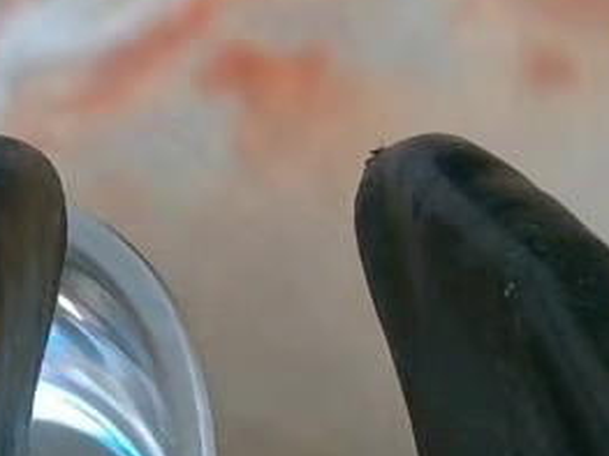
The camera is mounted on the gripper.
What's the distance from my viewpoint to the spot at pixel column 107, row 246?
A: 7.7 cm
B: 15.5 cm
B
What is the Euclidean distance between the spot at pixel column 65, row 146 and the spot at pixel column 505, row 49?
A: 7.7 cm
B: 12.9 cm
B
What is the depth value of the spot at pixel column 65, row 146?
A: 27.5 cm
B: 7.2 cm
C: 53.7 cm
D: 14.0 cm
A
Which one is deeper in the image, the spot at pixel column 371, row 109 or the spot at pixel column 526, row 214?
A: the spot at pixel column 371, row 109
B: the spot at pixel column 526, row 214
A
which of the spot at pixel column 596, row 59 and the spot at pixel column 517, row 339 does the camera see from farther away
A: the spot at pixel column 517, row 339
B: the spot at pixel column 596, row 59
B
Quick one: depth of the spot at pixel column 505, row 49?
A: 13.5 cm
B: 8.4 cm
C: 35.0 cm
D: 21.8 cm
D
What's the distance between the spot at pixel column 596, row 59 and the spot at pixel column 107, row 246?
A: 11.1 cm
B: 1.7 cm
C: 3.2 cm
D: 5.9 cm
A
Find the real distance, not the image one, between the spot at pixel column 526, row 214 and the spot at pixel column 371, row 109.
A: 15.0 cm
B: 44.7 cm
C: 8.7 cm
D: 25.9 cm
A
